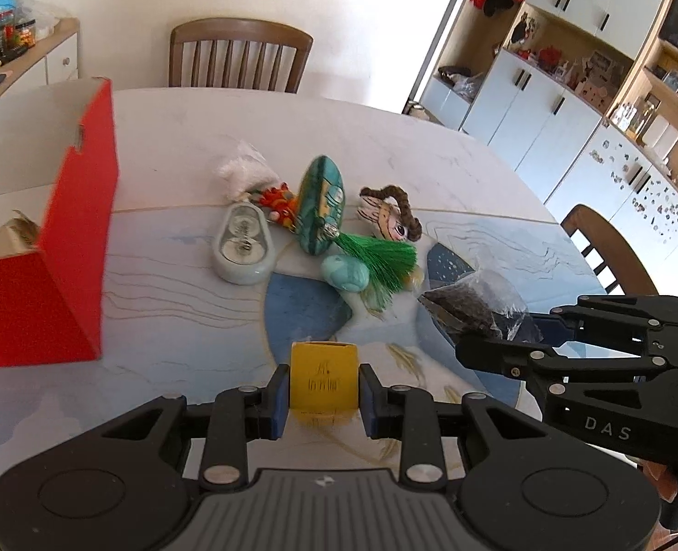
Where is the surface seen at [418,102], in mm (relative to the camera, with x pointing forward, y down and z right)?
(2848, -1595, 740)

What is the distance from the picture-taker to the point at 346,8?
938mm

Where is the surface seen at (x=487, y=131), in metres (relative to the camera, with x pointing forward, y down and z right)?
(2.271, -1.086, 1.120)

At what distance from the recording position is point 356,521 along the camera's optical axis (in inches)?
1.83

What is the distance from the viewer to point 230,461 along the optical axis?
2.45 inches

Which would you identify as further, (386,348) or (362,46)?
(362,46)

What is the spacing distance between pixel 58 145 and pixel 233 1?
0.939 metres

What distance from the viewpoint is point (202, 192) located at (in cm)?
30.7

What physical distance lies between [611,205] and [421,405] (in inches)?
84.18

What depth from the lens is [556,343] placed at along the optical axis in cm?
18.9

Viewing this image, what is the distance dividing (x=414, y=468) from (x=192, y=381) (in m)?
0.175

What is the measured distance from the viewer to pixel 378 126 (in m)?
0.526

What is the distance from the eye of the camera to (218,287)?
0.808 feet

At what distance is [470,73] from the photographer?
2.543m

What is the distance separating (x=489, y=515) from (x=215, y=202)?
0.315 meters

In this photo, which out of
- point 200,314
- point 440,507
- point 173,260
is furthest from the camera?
point 173,260

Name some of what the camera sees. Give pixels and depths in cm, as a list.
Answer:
- yellow block (323,375): 13.8 cm

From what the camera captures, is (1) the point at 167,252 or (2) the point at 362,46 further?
(2) the point at 362,46
